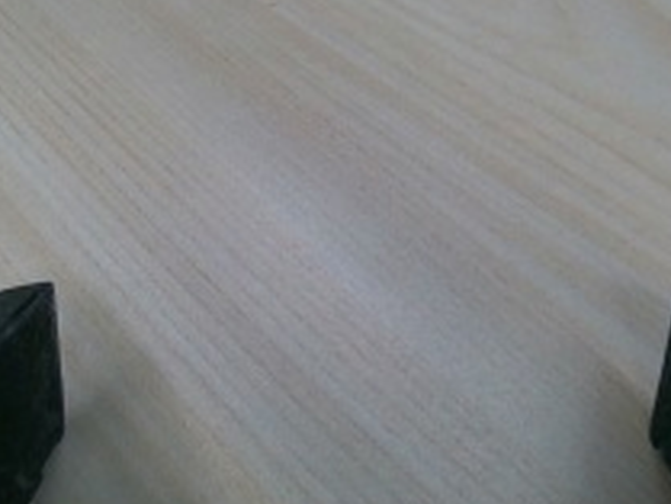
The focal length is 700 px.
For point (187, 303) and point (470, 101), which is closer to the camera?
point (187, 303)

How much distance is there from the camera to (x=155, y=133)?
0.124m

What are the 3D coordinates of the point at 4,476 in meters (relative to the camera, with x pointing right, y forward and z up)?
(-0.034, 0.069, -0.023)

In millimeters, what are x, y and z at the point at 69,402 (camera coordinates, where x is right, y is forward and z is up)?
(-39, 99, -22)

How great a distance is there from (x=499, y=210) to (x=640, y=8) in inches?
2.38

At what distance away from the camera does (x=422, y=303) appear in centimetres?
11.1

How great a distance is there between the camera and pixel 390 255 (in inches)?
4.51

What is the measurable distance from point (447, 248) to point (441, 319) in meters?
0.013

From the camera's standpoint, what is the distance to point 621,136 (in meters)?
0.130

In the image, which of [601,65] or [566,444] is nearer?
[566,444]

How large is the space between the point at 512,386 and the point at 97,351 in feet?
0.204

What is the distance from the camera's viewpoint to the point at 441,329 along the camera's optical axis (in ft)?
0.357

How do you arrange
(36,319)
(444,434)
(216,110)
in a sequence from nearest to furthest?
(36,319) < (444,434) < (216,110)

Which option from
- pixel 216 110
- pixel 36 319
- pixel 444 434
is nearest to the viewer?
pixel 36 319

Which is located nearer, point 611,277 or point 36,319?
point 36,319

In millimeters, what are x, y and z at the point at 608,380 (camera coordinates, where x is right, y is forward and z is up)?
(40, 106, -19)

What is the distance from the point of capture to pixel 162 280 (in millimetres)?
110

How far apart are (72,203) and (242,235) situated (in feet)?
0.098

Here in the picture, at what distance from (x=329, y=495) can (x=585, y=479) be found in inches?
1.41

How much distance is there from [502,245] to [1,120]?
0.299ft

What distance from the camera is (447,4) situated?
144 millimetres

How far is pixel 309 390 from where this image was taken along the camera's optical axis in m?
0.103

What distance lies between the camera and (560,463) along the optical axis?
0.327ft
